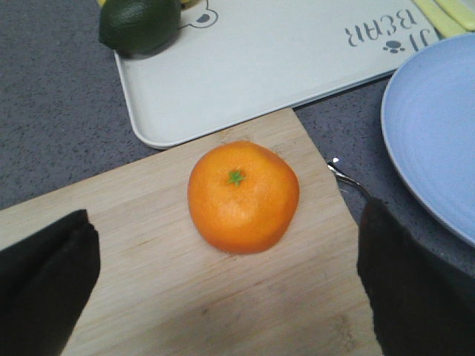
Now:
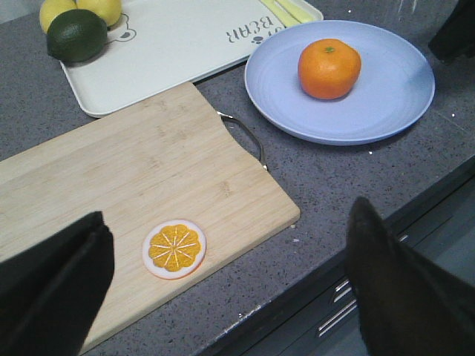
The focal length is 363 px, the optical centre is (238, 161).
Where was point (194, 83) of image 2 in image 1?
[295, 109]
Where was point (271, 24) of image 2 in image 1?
[413, 22]
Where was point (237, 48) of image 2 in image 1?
[360, 57]
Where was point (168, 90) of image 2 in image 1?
[258, 121]
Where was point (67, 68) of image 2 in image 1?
[123, 61]
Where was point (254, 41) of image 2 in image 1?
[387, 47]
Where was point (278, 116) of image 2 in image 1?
[431, 192]
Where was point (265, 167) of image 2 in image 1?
hidden
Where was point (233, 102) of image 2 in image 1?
[352, 149]
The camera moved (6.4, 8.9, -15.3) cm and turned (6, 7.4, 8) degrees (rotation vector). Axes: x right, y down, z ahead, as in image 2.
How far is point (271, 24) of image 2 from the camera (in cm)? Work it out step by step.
Same point in image 1: (413, 22)
Lens distortion: small
With the camera's turn undone = (413, 22) rotated by (-6, -7.4, -8) degrees = (337, 52)
Parallax in x = 337 - 271 = 66 px
Pixels from centre = 337 - 238 = 99 px
Depth = (focal length * move right - pixels from centre * move ahead) / parallax = (363 * 6.4 - 99 * (-15.3)) / 66 = (2323.2 - (-1514.7)) / 66 = 3837.9 / 66 = 58.1 cm
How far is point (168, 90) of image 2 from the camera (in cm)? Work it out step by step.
Same point in image 1: (258, 121)
Lens distortion: small
With the camera's turn undone = (258, 121) rotated by (-6, -7.4, -8) degrees = (208, 160)
Parallax in y = 160 - 90 = 70 px
Pixels from centre = 160 - 161 = -1 px
Depth = (focal length * move down - pixels from centre * move ahead) / parallax = (363 * 8.9 - (-1) * (-15.3)) / 70 = (3230.7 - 15.3) / 70 = 3215.4 / 70 = 45.9 cm
